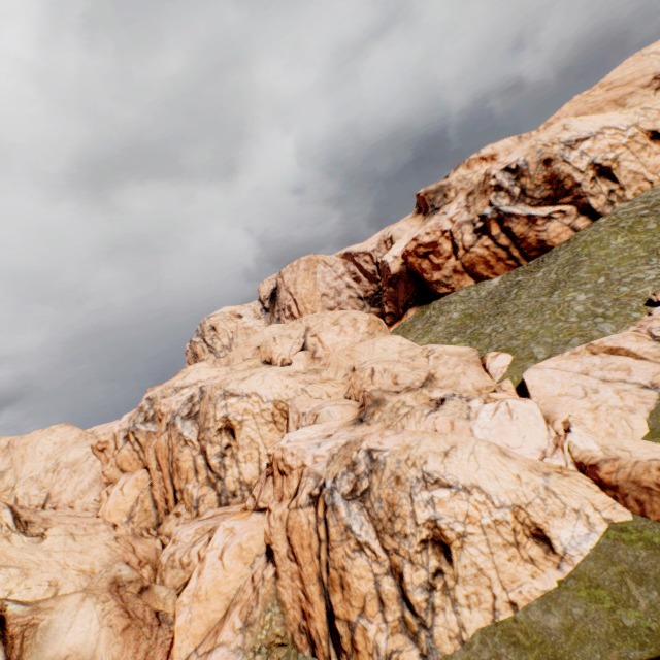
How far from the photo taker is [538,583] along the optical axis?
45.1ft

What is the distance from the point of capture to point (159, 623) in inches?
765

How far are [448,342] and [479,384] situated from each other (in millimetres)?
13472

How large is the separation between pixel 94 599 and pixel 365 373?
82.1 feet

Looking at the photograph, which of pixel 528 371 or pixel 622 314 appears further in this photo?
pixel 622 314

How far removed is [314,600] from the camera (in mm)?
16969

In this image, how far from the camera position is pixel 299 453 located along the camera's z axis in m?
21.7

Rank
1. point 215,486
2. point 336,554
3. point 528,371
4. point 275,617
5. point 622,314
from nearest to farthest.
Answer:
1. point 336,554
2. point 275,617
3. point 528,371
4. point 622,314
5. point 215,486

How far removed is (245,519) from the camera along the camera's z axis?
24734mm

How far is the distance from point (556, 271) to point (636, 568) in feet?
104

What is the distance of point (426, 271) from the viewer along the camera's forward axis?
183 feet

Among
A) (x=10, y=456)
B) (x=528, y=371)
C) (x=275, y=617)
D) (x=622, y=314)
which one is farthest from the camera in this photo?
(x=10, y=456)

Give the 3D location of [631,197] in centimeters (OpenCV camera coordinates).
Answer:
(3759, -1651, 4112)

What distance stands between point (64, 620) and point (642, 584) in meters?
25.3

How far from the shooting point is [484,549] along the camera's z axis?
1425 cm

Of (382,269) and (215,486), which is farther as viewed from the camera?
(382,269)

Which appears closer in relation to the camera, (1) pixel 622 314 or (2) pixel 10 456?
(1) pixel 622 314

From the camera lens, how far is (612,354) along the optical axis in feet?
72.6

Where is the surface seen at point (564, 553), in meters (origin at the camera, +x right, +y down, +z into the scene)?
(10.23, 9.73, 14.38)

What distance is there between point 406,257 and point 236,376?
1390 inches

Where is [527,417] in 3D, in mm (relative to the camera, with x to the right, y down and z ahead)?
(11744, 5182, 19625)

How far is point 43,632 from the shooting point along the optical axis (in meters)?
15.5

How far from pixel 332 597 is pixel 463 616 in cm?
596
